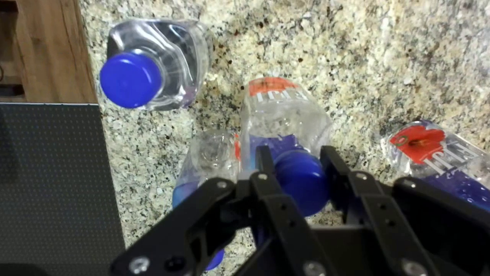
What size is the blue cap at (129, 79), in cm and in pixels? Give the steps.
Real span ≈ 3.1 cm
Edges: (113, 102), (146, 56)
Span in the image = √((146 - 113)² + (102 - 56)²) = 57 px
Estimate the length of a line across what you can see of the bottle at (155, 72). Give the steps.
Real span ≈ 6.1 cm
Edges: (154, 109), (157, 19)
Span in the image = √((157 - 154)² + (109 - 19)²) = 90 px
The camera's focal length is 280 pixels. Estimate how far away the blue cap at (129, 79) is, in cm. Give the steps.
Distance from the camera = focal length × real span / span in the image = 280 × 3.1 / 57 = 15.2 cm
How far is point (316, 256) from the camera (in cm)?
7.3
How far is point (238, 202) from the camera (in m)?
0.118
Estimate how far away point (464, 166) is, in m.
0.261
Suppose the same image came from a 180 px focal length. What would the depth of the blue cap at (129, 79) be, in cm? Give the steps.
Distance from the camera = focal length × real span / span in the image = 180 × 3.1 / 57 = 9.8 cm
